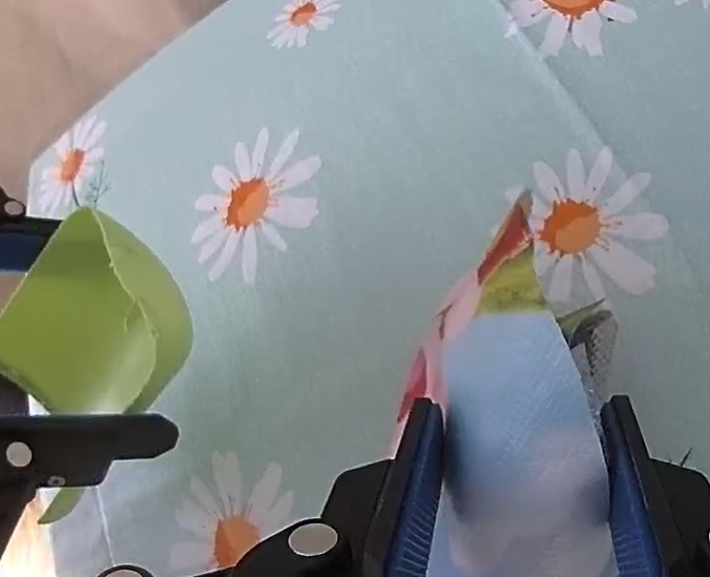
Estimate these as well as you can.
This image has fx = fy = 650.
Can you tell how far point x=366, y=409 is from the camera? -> Approx. 0.202 meters.
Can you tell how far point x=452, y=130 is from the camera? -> Approx. 0.224 meters.
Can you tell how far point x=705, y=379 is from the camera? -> Approx. 0.153 meters.
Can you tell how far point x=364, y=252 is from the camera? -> Approx. 0.223 meters.
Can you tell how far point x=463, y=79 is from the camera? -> Approx. 0.230 meters.
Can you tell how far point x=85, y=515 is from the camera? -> Approx. 0.251 meters.
